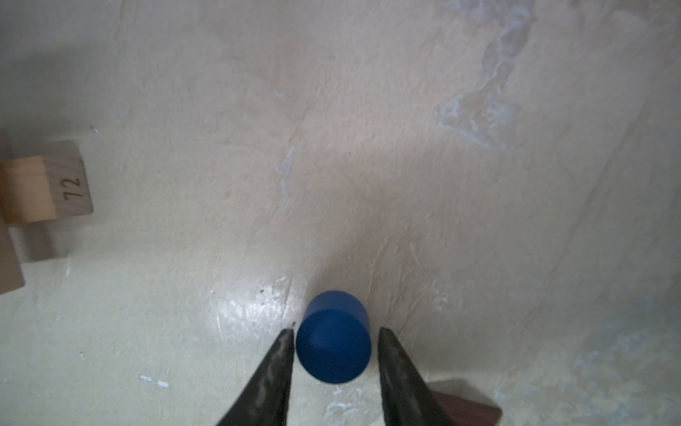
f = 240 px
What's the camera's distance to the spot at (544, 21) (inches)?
Estimated at 3.5 in.
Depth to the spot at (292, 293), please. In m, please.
Roughly 0.109 m from the viewpoint.
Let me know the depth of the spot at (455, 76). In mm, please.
Approximately 93 mm.
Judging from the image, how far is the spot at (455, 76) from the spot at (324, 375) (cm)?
Around 12.0 cm.
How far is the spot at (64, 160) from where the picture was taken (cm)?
The camera is 10.3 cm from the spot at (64, 160).
